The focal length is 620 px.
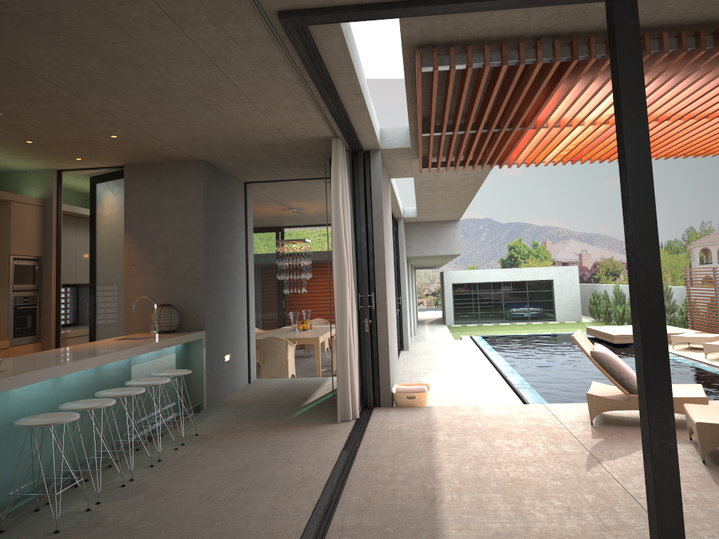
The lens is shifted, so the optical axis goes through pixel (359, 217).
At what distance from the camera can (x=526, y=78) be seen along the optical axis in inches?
175

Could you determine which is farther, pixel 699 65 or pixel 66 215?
pixel 66 215

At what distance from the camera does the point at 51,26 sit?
3606mm

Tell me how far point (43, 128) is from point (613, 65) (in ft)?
16.5

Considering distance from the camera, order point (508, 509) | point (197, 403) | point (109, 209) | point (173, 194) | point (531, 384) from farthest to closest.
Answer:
point (531, 384) → point (109, 209) → point (173, 194) → point (197, 403) → point (508, 509)

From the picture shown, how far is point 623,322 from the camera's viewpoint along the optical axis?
26660 mm

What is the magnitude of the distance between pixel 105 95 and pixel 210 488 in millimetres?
3082

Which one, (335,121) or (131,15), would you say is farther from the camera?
(335,121)

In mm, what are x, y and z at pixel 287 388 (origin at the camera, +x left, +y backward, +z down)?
(977, -8420, 2322)

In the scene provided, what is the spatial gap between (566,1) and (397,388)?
4860 mm

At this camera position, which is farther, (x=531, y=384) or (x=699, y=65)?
(x=531, y=384)

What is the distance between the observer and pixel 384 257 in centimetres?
719

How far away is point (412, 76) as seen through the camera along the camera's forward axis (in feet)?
15.6

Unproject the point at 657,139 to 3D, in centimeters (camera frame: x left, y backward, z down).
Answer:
(-311, -647, -81)

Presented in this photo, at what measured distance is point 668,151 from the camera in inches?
285

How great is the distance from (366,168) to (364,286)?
1403 millimetres

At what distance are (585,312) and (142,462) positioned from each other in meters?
32.8

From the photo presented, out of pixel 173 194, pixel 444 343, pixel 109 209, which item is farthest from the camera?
pixel 444 343

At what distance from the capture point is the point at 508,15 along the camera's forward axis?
3702 millimetres

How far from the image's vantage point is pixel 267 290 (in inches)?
647

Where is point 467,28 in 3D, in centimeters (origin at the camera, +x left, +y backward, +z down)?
(-68, -388, -118)

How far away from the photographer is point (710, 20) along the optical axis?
3893mm

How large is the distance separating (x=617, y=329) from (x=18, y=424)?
15.0m
